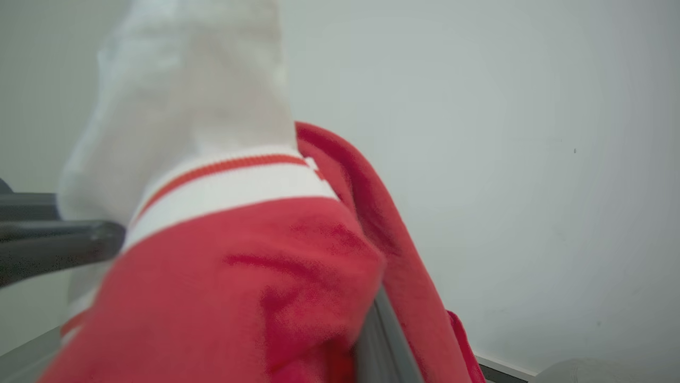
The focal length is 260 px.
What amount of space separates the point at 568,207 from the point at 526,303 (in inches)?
8.38

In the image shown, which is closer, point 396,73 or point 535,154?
point 535,154

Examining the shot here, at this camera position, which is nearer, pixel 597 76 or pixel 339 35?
pixel 597 76

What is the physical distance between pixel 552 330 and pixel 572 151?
14.08 inches

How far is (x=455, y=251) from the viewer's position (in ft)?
1.871

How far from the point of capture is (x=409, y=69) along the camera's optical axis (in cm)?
54.8

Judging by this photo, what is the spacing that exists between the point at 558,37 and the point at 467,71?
0.147m

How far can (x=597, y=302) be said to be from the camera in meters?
0.472

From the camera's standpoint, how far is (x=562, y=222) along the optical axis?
48.7 centimetres

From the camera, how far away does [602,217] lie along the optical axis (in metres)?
0.452

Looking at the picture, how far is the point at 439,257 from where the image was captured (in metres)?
0.575

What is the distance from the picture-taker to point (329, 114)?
610mm

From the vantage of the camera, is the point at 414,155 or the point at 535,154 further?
the point at 414,155

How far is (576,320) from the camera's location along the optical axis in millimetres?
490

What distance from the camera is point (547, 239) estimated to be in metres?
0.506

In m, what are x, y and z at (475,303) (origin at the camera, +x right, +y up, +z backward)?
(0.311, -0.205, -0.576)

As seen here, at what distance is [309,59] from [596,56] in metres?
0.523

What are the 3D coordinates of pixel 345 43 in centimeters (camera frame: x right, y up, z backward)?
(1.8, 38.0, -58.0)

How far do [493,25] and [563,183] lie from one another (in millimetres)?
318

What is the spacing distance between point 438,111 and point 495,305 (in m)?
0.437

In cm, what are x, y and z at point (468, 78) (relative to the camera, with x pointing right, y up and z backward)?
(25.7, 26.3, -50.1)
